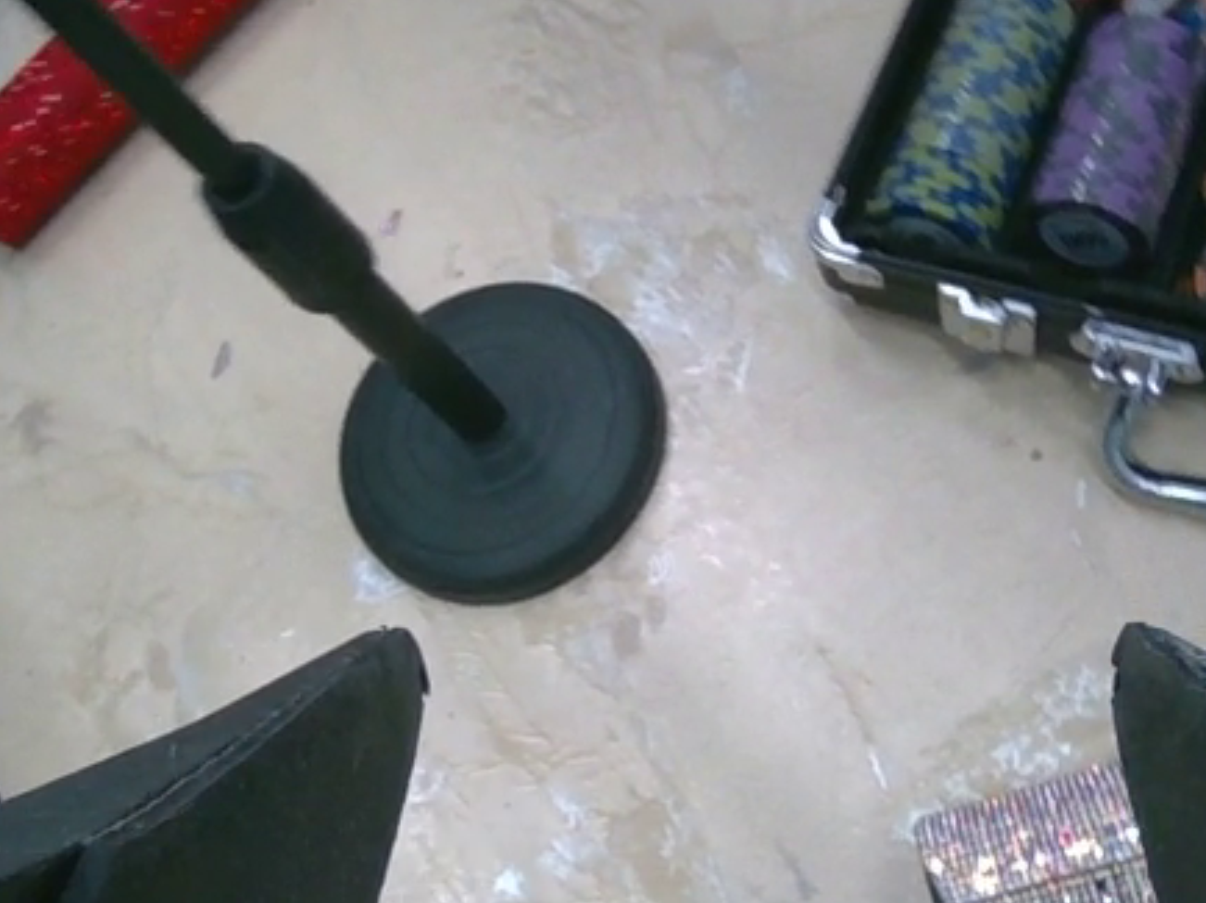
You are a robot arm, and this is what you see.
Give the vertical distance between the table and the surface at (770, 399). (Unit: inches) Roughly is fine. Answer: 0 inches
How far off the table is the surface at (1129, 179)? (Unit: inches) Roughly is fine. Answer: 2 inches
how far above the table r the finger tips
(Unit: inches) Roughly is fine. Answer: 8 inches
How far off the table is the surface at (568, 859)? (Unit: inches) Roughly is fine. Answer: 0 inches
